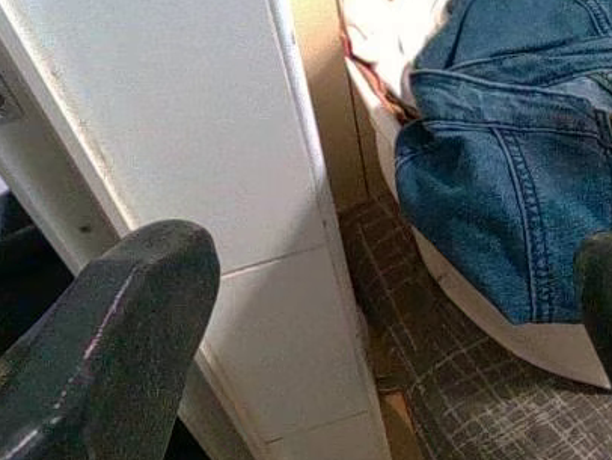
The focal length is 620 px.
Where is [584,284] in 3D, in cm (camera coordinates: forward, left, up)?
(10.0, -4.6, -0.9)

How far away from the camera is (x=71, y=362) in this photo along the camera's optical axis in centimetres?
6.5

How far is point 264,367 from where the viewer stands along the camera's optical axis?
555 mm

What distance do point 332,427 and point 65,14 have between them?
52.2cm

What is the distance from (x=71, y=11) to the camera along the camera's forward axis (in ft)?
0.934

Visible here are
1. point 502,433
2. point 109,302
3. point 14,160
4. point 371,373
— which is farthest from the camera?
point 371,373

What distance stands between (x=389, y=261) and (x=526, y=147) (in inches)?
8.69

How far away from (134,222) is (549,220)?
0.243 metres

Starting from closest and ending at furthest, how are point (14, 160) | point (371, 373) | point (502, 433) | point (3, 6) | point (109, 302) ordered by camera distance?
point (109, 302), point (3, 6), point (14, 160), point (502, 433), point (371, 373)

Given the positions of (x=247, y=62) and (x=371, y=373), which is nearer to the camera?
(x=247, y=62)

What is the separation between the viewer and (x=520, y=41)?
340 mm

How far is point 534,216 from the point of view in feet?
0.932

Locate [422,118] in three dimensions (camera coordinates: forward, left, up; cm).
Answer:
(32.1, -6.3, 6.0)

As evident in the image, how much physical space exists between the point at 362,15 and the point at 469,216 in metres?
0.159

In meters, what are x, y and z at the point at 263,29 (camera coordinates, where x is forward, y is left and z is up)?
(0.319, 0.023, 0.106)

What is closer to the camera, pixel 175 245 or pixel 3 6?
pixel 175 245

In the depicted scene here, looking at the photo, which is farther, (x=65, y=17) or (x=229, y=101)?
(x=229, y=101)

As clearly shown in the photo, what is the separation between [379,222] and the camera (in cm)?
53.2

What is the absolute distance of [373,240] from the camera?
0.524 metres

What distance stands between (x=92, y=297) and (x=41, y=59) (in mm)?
257

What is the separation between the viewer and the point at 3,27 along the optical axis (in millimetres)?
271

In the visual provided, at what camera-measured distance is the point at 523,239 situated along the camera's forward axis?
0.284 m

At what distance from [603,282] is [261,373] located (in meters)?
0.488
